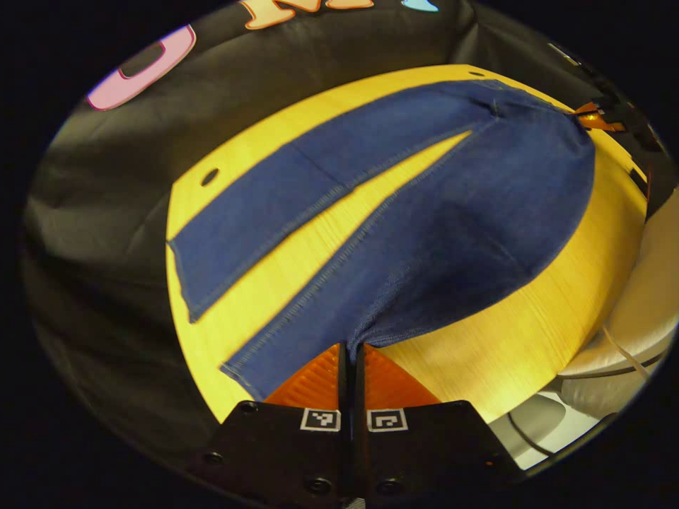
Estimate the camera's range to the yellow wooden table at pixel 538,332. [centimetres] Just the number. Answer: 14
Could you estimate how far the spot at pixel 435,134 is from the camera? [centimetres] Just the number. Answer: 29
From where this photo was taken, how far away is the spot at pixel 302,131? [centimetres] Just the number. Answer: 38
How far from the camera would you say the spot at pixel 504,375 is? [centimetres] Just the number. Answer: 14
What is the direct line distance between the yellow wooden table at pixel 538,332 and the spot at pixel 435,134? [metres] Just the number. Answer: 0.34
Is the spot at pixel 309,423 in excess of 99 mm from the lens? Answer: no
